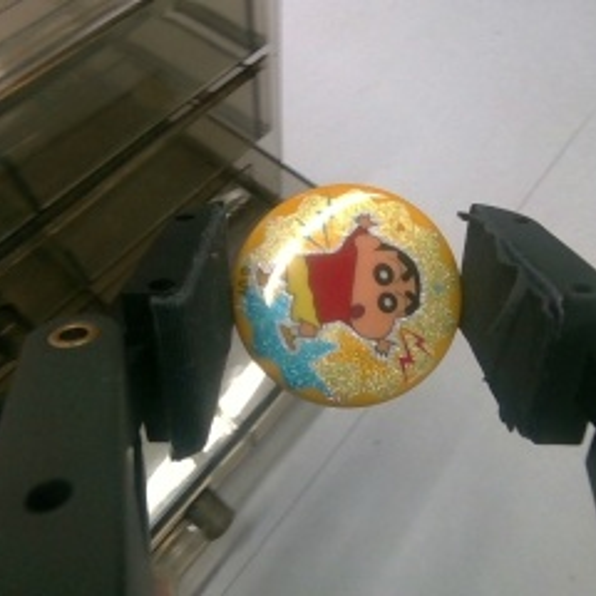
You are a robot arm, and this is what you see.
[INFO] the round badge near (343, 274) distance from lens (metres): 0.093
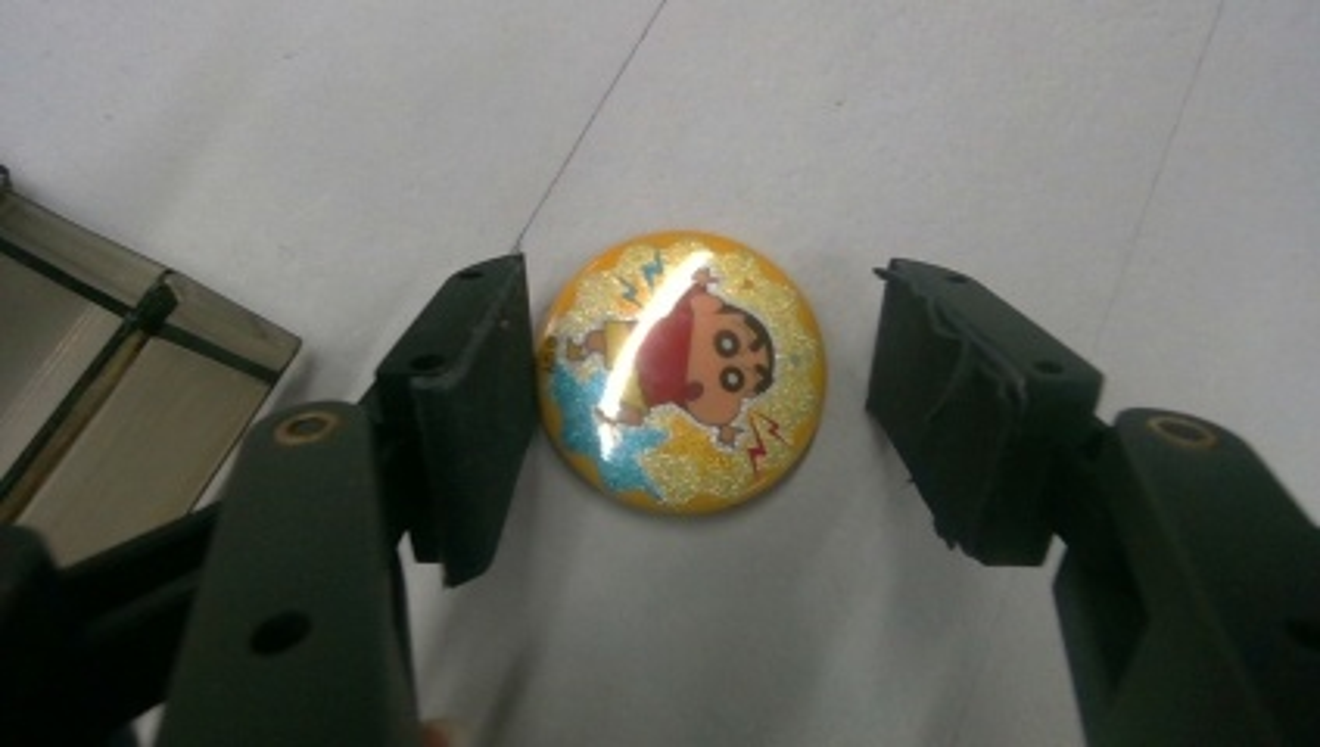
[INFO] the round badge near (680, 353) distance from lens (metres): 0.101
